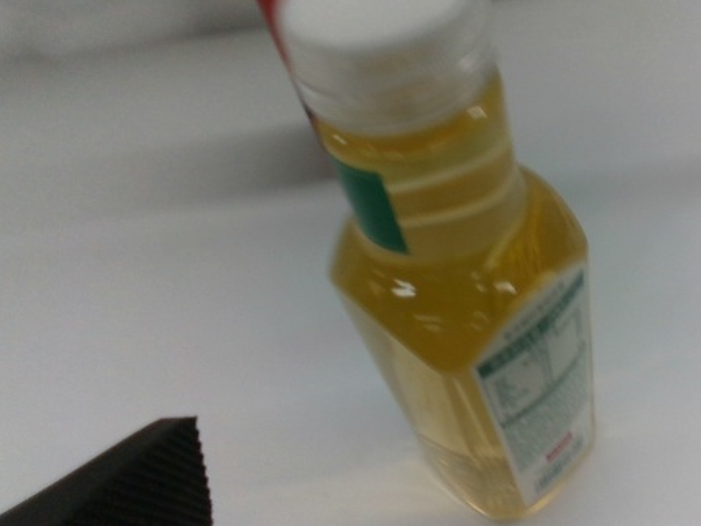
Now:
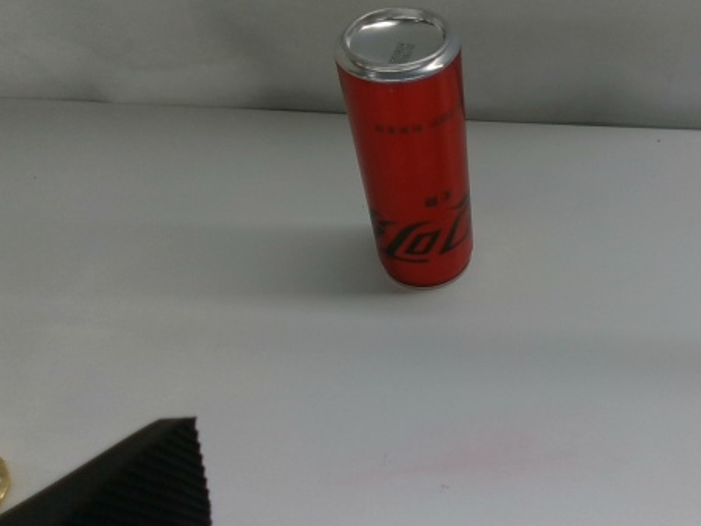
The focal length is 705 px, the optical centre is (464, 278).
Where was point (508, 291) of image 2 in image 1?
hidden
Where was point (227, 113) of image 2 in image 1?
[164, 48]
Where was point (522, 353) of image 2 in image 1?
hidden
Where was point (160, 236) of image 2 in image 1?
[109, 168]
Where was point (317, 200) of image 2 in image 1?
[261, 109]
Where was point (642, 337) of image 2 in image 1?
[597, 172]
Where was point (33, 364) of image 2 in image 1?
out of view
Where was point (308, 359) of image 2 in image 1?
[266, 250]
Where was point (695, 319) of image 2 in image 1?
[650, 146]
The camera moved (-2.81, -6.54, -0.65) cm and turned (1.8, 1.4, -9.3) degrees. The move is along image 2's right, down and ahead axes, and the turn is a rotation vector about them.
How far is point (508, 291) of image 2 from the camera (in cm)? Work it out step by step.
Match in image 1: hidden, so can't triangulate
Estimated depth: about 41.2 cm
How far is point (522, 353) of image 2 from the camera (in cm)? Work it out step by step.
Match in image 1: hidden, so can't triangulate
Estimated depth: about 38.3 cm
